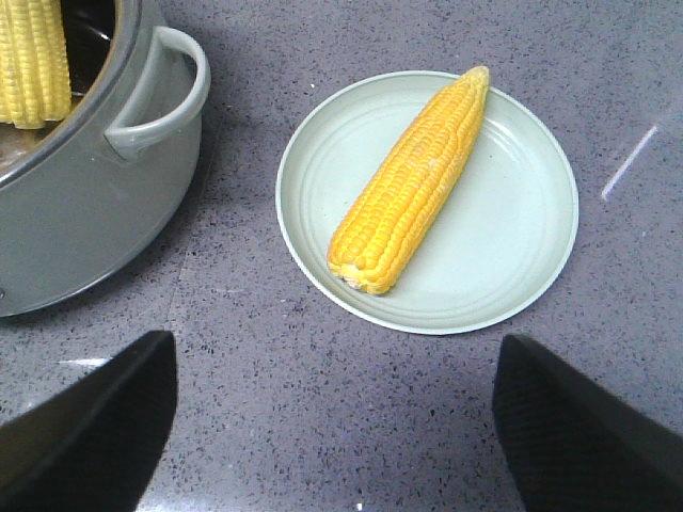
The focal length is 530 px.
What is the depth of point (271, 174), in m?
0.387
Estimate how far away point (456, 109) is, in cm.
34.2
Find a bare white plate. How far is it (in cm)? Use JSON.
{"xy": [496, 245], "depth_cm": 35.0}
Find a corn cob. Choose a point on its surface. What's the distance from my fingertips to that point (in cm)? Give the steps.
Where the fingertips would meet: pixel (342, 372), depth ~ 12.0 cm
Corn cob: pixel (376, 240), depth ~ 30.7 cm
Ahead = object depth - fingertip depth = 30.7 - 12.0 = 18.7 cm
Right of the fingertips ~ 2.0 cm
Down from the fingertips ~ -3.0 cm
Straight-line distance = sqrt(ahead**2 + right**2 + down**2) = sqrt(18.7**2 + 2.0**2 + (-3.0)**2) = 19.0 cm
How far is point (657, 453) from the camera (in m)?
0.074
